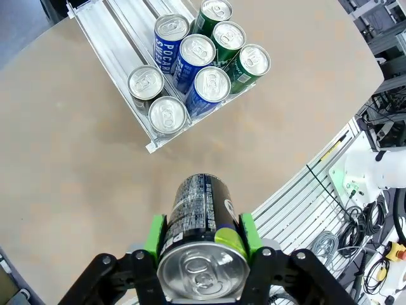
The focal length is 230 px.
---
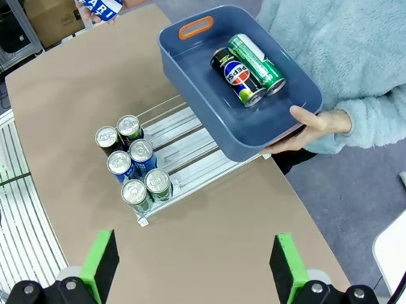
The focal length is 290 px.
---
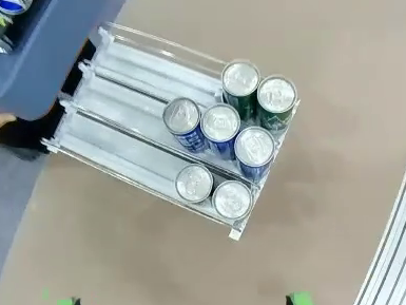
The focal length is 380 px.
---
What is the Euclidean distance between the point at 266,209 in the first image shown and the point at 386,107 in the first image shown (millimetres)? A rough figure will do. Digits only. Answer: 1631
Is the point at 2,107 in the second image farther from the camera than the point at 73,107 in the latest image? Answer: yes
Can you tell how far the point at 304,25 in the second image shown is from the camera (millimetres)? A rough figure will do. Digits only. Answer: 530
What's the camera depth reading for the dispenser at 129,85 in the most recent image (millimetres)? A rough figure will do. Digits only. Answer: 666
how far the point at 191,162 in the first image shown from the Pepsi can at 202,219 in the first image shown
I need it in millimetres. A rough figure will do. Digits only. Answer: 321
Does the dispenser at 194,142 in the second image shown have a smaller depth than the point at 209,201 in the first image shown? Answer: no
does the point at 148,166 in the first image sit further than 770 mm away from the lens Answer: no
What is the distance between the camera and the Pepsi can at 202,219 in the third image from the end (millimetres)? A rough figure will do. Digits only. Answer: 120
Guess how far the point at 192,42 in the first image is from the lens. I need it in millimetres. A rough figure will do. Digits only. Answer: 297
